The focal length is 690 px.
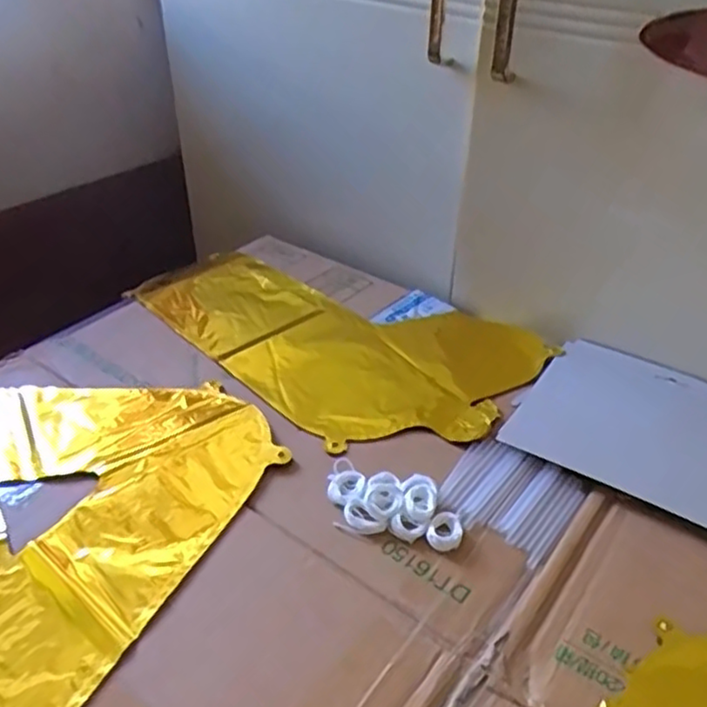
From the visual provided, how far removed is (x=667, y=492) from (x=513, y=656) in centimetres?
18.3

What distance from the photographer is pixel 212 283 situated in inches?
28.41

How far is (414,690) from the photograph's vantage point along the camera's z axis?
1.243 ft

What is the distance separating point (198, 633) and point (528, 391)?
33.1 cm

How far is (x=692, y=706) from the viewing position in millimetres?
371

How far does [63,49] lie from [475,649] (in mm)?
1038

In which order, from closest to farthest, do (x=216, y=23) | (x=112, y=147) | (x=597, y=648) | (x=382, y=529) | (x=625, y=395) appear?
(x=597, y=648)
(x=382, y=529)
(x=625, y=395)
(x=216, y=23)
(x=112, y=147)

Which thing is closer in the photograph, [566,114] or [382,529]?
[382,529]

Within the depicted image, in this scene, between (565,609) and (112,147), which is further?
(112,147)

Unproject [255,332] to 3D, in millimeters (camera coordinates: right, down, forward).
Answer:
(-93, -20, 653)

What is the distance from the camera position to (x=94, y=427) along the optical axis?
1.762 ft

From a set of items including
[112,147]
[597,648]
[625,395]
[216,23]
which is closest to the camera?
[597,648]

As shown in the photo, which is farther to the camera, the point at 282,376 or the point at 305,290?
the point at 305,290

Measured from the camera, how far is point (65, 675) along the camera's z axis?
14.96 inches

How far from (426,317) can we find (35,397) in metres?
0.37

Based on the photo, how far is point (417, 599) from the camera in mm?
428

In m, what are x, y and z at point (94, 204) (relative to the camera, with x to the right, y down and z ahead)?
(-0.389, -0.224, 1.031)

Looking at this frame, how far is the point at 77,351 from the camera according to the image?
0.63 metres

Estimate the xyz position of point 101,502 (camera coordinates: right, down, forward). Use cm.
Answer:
(-17.5, 10.3, 47.5)

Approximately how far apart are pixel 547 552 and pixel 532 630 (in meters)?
0.06

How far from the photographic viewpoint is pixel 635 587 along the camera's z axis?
43.6 cm

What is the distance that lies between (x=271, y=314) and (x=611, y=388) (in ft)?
1.07

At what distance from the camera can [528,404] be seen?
0.57 meters
